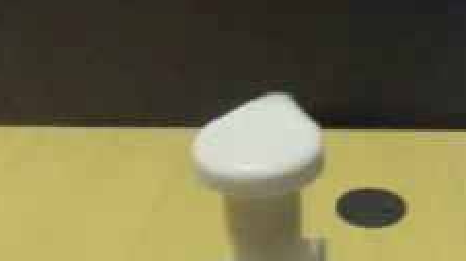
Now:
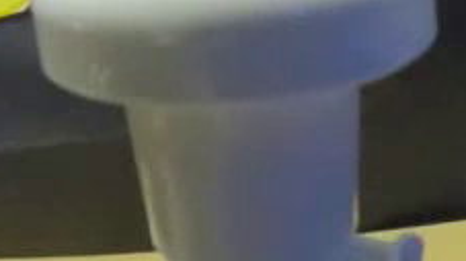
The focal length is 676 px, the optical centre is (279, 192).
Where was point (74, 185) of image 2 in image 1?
out of view
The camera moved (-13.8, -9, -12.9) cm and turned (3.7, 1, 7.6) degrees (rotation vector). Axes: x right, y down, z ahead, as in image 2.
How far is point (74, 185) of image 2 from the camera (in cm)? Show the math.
Same point in image 1: out of view, so can't triangulate
Depth by eye ≈ 83.5 cm
